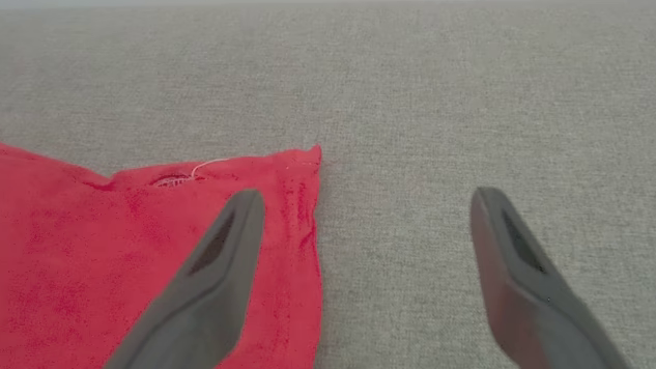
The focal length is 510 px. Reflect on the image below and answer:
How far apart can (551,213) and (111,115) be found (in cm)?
23.4

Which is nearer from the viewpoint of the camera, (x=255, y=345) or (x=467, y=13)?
(x=255, y=345)

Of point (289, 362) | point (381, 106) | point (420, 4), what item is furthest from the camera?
point (420, 4)

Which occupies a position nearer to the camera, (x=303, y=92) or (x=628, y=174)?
(x=628, y=174)

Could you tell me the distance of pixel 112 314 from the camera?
0.213 metres

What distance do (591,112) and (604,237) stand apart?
3.06 inches

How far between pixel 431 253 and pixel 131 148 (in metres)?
0.162

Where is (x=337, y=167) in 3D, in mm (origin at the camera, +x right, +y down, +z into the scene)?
(5, -8, 247)

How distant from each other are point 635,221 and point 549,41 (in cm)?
13.4

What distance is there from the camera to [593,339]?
73 mm

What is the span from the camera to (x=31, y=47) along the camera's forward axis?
1.156 ft

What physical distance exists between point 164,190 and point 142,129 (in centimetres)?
5.6

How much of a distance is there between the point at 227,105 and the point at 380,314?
0.477 ft

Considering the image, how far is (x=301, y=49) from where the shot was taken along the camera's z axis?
1.046 feet

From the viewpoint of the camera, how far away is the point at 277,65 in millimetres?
306

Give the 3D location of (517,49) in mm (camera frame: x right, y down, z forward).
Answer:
(117, -82, 299)

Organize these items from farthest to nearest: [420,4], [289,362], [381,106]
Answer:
[420,4] → [381,106] → [289,362]

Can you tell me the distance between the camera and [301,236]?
0.717 feet

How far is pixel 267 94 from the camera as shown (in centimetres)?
28.8

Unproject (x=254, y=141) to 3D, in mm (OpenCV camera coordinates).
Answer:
(-37, -22, 262)

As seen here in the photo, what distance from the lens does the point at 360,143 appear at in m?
0.256

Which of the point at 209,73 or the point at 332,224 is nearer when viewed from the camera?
the point at 332,224

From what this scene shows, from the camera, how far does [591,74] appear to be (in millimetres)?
276
